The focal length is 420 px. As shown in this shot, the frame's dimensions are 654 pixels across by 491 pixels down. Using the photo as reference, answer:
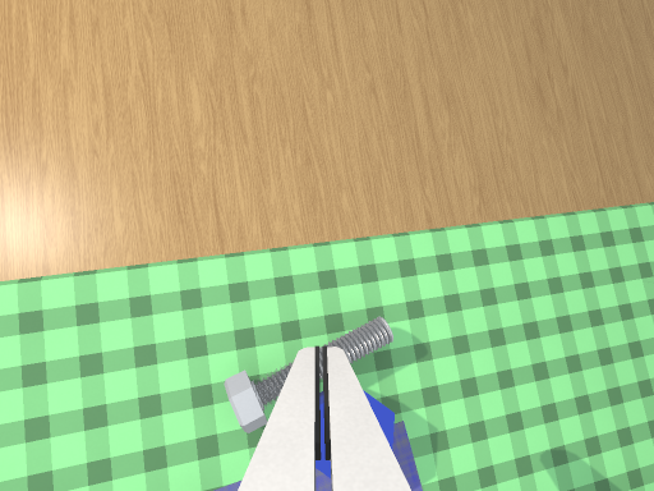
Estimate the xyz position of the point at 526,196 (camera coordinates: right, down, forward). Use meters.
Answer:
(0.532, -0.131, 1.115)

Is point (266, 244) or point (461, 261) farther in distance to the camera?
point (266, 244)

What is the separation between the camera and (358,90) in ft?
3.47

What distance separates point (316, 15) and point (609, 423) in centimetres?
110.9

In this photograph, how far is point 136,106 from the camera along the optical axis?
93.0cm

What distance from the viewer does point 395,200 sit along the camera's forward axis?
102.9cm

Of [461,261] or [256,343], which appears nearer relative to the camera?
[256,343]

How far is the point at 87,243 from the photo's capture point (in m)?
0.86

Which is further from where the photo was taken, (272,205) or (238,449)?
(272,205)

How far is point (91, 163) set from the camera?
2.916 feet

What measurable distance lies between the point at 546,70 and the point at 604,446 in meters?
1.27

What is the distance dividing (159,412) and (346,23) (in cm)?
113.0

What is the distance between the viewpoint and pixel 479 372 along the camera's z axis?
190 millimetres

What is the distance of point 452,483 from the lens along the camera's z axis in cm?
17.9

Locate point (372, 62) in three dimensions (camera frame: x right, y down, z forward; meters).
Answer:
(0.117, -0.473, 1.082)

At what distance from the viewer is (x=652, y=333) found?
0.21 metres

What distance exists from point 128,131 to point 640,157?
4.546 ft
